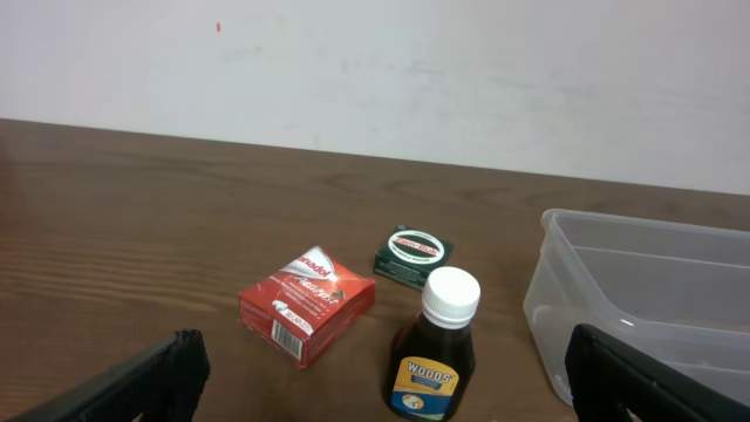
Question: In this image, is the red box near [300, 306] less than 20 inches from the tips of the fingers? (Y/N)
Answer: Y

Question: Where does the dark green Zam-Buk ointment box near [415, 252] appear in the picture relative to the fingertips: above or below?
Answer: above

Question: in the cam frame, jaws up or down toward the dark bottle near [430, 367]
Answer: down

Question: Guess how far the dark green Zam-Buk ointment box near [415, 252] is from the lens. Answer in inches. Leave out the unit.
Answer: 14.6

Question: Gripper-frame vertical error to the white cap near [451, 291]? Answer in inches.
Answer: down by 2.2

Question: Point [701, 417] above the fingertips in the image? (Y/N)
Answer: N

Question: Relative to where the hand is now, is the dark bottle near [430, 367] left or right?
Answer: right

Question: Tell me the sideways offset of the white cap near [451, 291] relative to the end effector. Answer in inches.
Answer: right by 1.6

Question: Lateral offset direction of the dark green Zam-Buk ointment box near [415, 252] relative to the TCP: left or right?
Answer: right

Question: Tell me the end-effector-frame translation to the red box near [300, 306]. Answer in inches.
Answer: left by 2.2, down by 4.5, forward by 5.9

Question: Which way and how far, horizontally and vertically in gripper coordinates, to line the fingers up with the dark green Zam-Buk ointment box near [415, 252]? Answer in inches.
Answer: right by 1.4, down by 5.0

